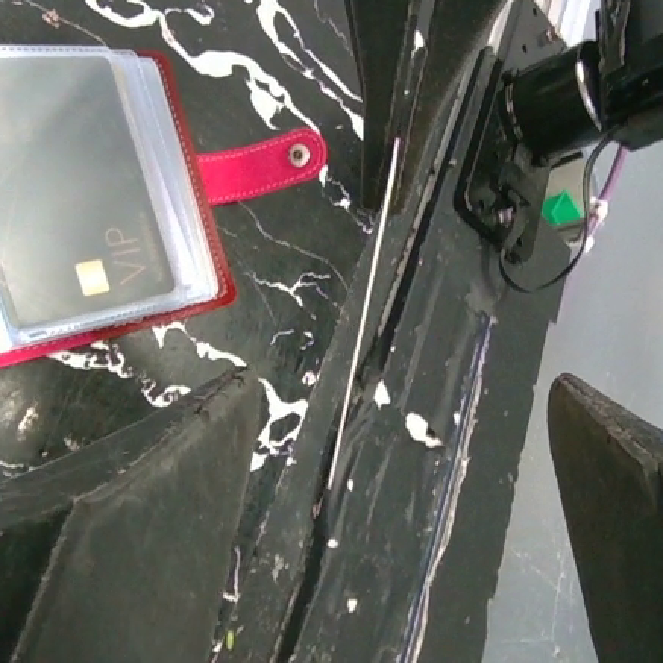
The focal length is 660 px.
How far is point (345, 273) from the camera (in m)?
0.32
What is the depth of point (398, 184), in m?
0.18
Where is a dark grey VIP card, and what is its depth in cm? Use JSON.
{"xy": [35, 116], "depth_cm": 21.0}
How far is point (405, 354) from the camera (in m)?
0.35
